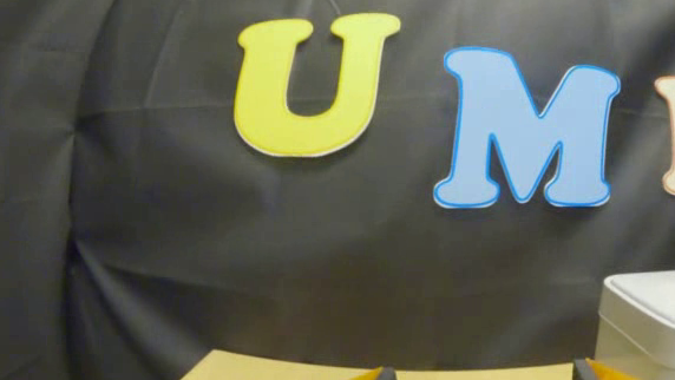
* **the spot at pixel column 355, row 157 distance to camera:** 27.1in
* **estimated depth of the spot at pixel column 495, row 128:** 25.1in
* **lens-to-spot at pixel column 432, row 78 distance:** 26.3in
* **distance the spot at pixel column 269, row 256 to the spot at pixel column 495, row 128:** 20.1in
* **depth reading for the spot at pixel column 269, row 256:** 28.7in
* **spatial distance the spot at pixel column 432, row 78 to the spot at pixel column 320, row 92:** 8.5in
